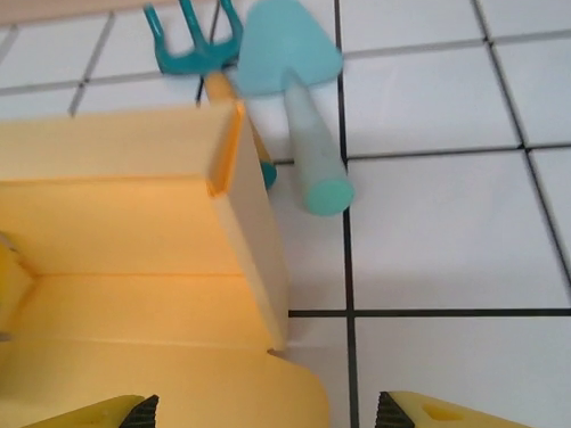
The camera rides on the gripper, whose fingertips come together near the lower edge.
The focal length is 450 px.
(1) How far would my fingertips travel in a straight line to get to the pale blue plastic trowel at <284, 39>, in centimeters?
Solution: 28.9 cm.
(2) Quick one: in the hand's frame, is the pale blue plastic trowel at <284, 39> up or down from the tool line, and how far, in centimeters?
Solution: 6.6 cm up.
